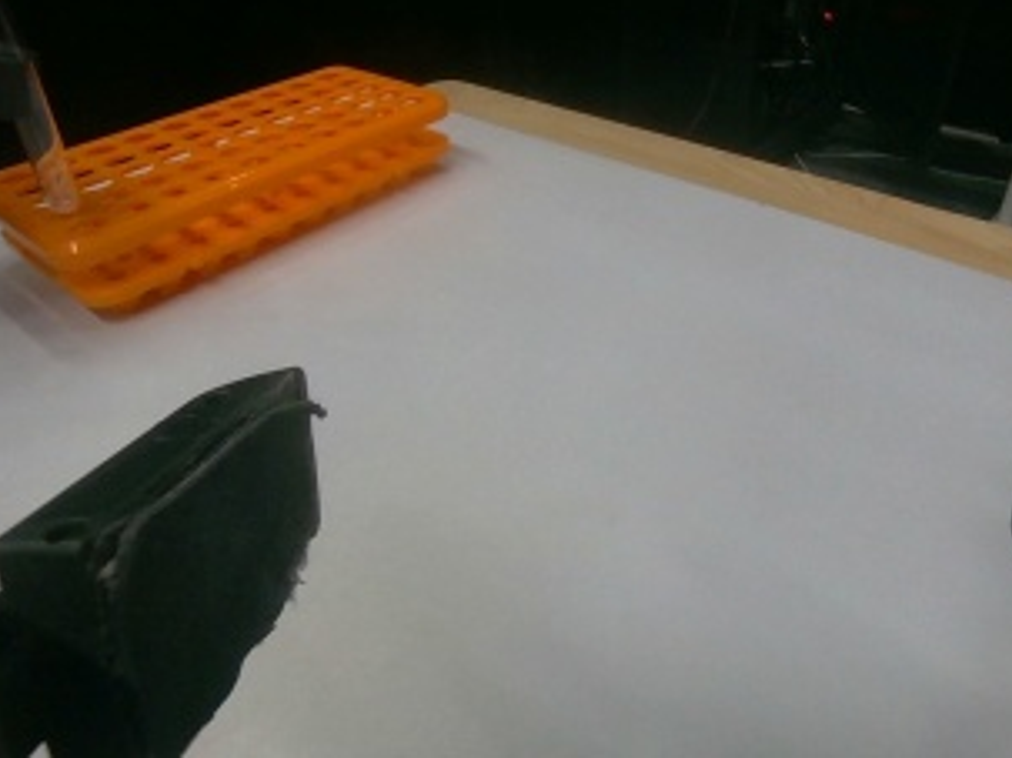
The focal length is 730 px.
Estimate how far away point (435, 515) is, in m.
0.26
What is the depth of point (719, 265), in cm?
38.8
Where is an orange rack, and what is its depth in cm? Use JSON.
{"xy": [205, 185], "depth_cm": 37.9}
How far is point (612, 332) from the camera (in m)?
0.34
